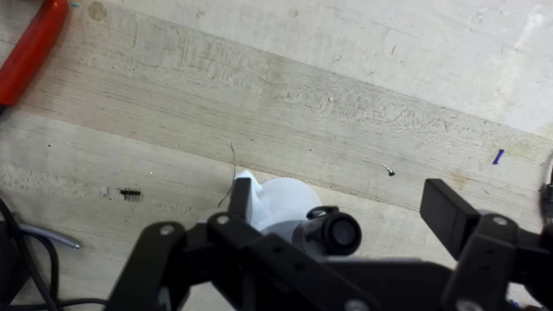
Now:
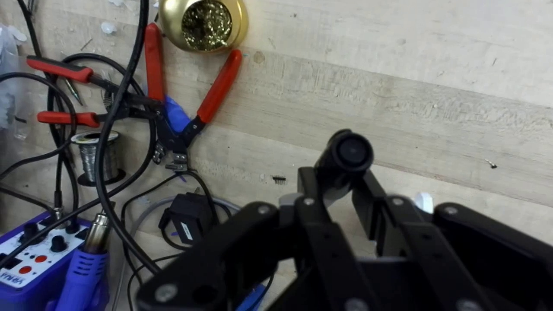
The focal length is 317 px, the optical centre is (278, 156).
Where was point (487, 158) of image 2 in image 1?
[385, 163]
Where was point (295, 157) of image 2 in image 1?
[154, 162]
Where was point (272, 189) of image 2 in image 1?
[120, 208]
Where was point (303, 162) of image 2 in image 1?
[166, 169]
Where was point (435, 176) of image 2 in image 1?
[331, 186]
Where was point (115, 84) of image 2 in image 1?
out of view
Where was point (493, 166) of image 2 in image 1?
[391, 173]
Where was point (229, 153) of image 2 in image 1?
[50, 155]
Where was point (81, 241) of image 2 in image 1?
out of view
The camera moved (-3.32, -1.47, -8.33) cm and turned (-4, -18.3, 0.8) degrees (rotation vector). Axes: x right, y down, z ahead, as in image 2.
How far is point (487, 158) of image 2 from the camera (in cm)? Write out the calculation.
Match in image 1: (385, 163)
Lens distortion: small
Without the rotation = (385, 163) rotated by (4, 18.3, -0.8) degrees = (517, 137)
Disparity in x = 517 - 487 = 30 px
Pixels from centre = 517 - 278 = 239 px
Depth = (focal length · move right - pixels from centre · move ahead) / disparity = (317 · (-3.32) - 239 · (-8.33)) / 30 = (-1052.44 - (-1990.87)) / 30 = 938.43 / 30 = 31.3 cm
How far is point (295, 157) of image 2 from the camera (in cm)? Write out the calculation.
Match in image 1: (154, 162)
Lens distortion: small
Without the rotation = (154, 162) rotated by (4, 18.3, -0.8) degrees = (261, 141)
Disparity in x = 261 - 295 = -34 px
Pixels from centre = 261 - 278 = -17 px
Depth = (focal length · move right - pixels from centre · move ahead) / disparity = (317 · (-3.32) - (-17) · (-8.33)) / (-34) = (-1052.44 - 141.61) / (-34) = -1194.05 / (-34) = 35.1 cm
